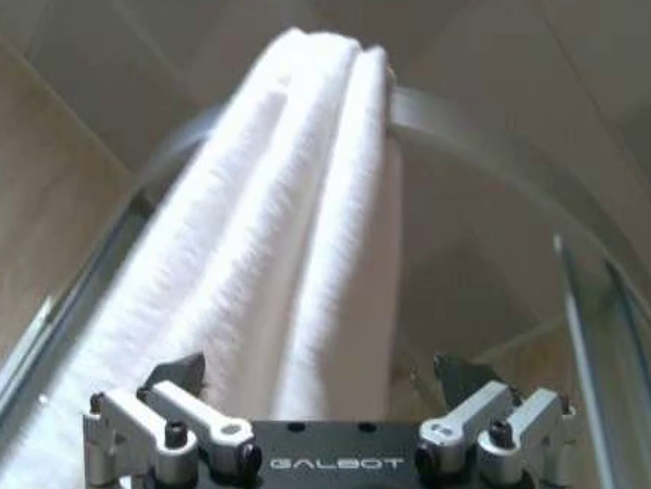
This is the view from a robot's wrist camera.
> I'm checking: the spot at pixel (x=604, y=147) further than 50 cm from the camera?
yes
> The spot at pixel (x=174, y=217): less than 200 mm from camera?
no
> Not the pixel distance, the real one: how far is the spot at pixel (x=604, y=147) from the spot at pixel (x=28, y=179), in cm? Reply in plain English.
The Euclidean distance from the spot at pixel (x=604, y=147) to the spot at pixel (x=28, y=179) measures 112.4 cm.
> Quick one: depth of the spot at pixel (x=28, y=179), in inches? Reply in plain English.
Relative to the camera, the spot at pixel (x=28, y=179) sits at a depth of 38.0 in.
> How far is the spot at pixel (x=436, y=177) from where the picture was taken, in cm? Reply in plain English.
The camera sees the spot at pixel (x=436, y=177) at a depth of 98.9 cm.
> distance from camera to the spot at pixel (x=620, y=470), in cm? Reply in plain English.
In camera coordinates, the spot at pixel (x=620, y=470) has a depth of 42.2 cm.
